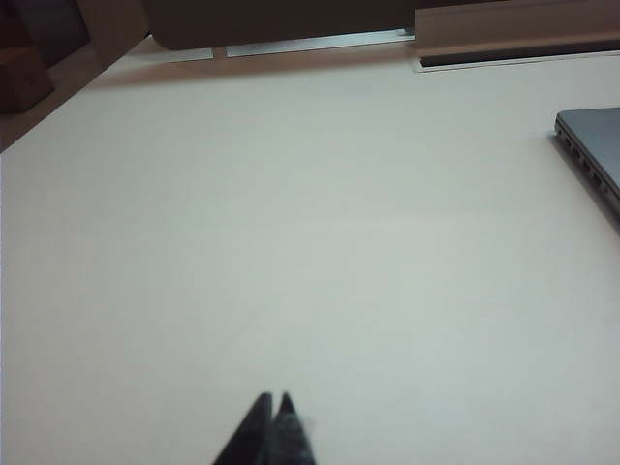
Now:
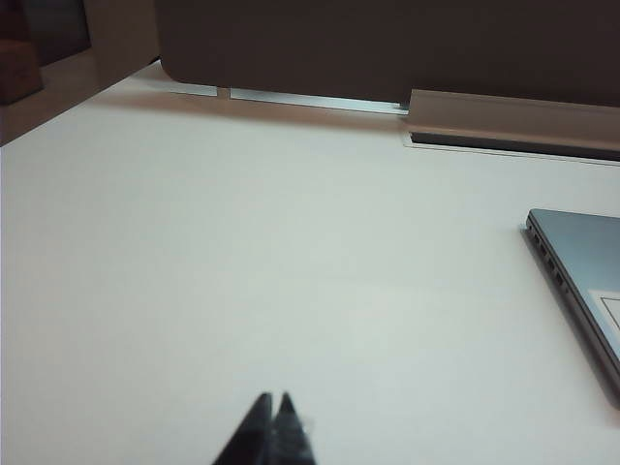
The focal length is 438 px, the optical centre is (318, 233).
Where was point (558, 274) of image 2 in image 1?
[595, 175]
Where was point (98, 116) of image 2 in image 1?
[98, 99]
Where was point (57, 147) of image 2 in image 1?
[63, 136]
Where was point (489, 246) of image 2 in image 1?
[516, 159]
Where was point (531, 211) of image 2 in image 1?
[558, 114]
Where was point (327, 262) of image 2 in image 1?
[344, 203]
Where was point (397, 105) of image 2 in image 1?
[402, 31]
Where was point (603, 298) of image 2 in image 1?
out of view
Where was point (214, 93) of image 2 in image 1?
[210, 55]
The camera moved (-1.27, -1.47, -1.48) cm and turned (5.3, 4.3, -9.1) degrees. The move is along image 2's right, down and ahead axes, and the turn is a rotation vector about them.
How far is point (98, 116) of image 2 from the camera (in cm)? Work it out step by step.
In image 1: (98, 99)
Lens distortion: small
Corrected for the turn = (98, 99) rotated by (-5.3, -4.3, 9.1) degrees = (84, 102)
Disparity in x = 84 - 98 = -14 px
Pixels from centre = 84 - 318 = -234 px
Depth = (focal length * move right - pixels from centre * move ahead) / disparity = (438 * (-1.27) - (-234) * (-1.48)) / (-14) = (-556.26 - 346.32) / (-14) = -902.58 / (-14) = 64.5 cm
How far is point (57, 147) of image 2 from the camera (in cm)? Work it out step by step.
In image 1: (63, 136)
Lens distortion: small
Corrected for the turn = (63, 136) rotated by (-5.3, -4.3, 9.1) degrees = (39, 132)
Disparity in x = 39 - 57 = -18 px
Pixels from centre = 39 - 318 = -279 px
Depth = (focal length * move right - pixels from centre * move ahead) / disparity = (438 * (-1.27) - (-279) * (-1.48)) / (-18) = (-556.26 - 412.92) / (-18) = -969.18 / (-18) = 53.8 cm
